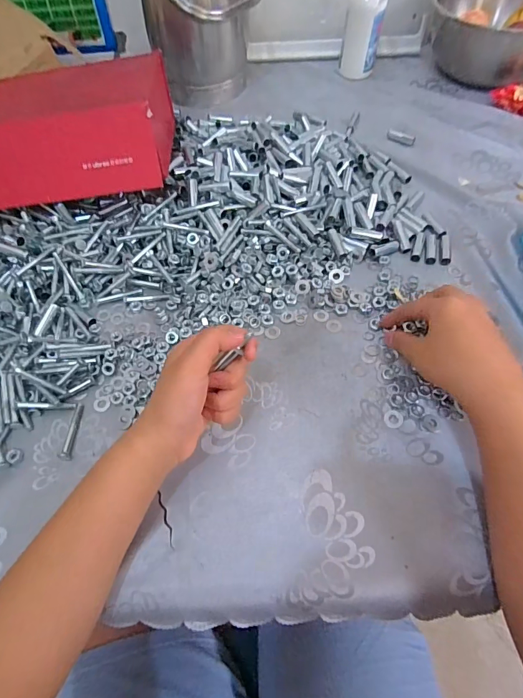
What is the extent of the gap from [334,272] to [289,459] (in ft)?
0.74

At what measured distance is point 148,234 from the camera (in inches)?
18.28

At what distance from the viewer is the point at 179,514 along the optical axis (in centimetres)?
30.7

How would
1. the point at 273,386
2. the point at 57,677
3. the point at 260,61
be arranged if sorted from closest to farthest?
the point at 57,677, the point at 273,386, the point at 260,61

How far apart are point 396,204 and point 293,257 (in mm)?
160

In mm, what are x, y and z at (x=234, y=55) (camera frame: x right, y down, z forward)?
(-48, -465, 662)

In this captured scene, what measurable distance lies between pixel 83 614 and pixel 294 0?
3.154 ft

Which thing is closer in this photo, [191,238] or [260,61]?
[191,238]

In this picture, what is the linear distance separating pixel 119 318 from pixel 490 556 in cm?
40.4

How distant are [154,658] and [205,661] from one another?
6.2 centimetres

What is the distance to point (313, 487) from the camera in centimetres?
32.3

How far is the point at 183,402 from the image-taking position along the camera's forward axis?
260mm

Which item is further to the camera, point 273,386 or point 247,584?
point 273,386

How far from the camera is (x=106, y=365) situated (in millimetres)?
383

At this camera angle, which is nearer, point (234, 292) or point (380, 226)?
point (234, 292)

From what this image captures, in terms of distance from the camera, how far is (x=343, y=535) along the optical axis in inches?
11.94

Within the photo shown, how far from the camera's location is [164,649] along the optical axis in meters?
0.40

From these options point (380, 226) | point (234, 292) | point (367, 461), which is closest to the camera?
point (367, 461)

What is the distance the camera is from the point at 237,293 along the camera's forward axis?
434mm

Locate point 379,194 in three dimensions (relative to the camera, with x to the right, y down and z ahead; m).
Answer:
(0.143, -0.188, 0.514)

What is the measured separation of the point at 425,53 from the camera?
0.75 metres

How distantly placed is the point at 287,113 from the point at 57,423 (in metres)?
0.58

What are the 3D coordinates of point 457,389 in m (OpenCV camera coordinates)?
(0.147, 0.033, 0.308)
